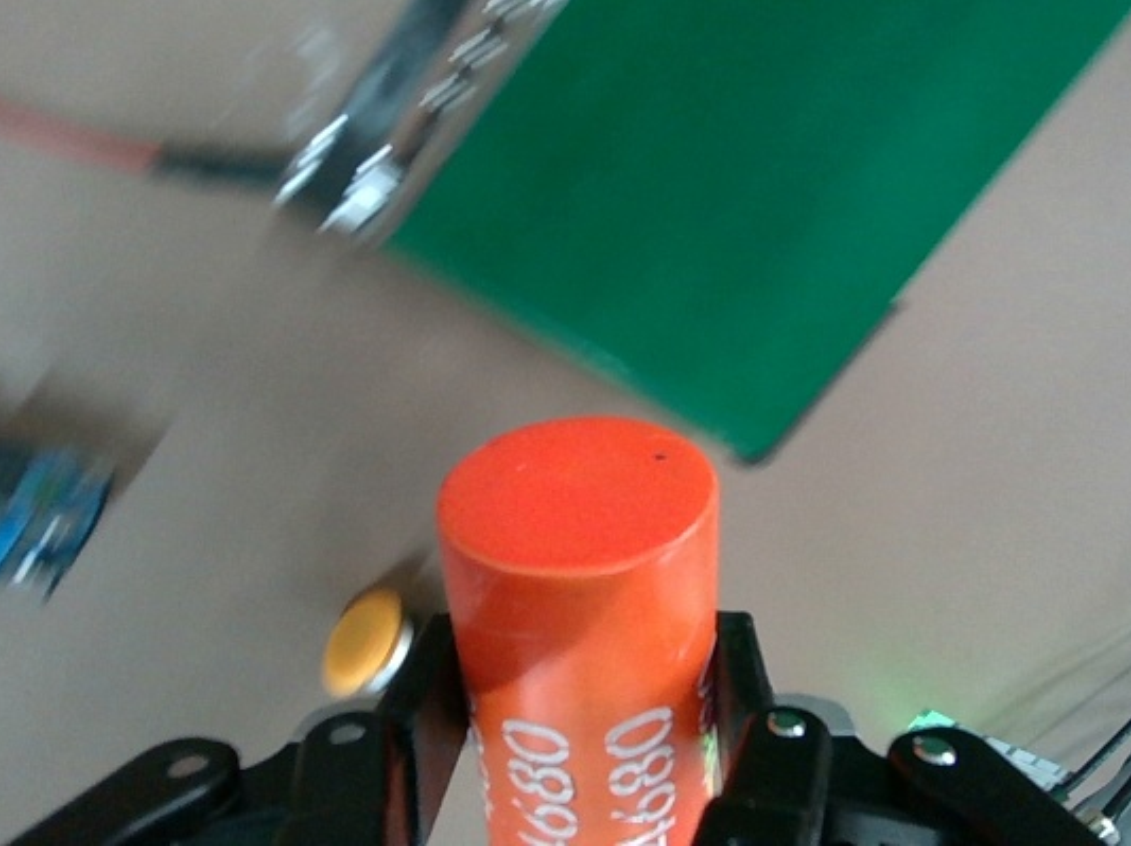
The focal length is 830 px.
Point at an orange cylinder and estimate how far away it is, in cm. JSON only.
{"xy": [578, 522], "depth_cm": 11.9}
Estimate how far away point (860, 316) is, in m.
0.28
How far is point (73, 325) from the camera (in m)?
0.26
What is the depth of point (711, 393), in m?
0.27
